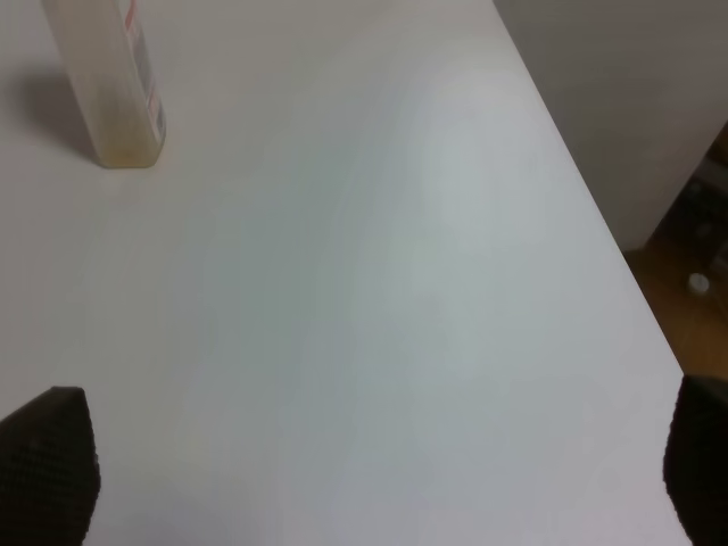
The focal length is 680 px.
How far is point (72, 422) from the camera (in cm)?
11.0
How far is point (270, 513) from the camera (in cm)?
32.7
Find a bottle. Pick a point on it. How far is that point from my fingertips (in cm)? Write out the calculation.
Where the fingertips would meet: pixel (388, 453), depth ≈ 12.0 cm
Bottle: pixel (109, 79), depth ≈ 42.3 cm
Ahead = object depth − fingertip depth = 42.3 − 12.0 = 30.3 cm
Right of the fingertips ≈ -15.9 cm
Down from the fingertips ≈ -15.2 cm
Distance = √(ahead² + right² + down²) = √(30.3² + (-15.9)² + (-15.2)²) = 37.4 cm
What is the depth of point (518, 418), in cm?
36.8
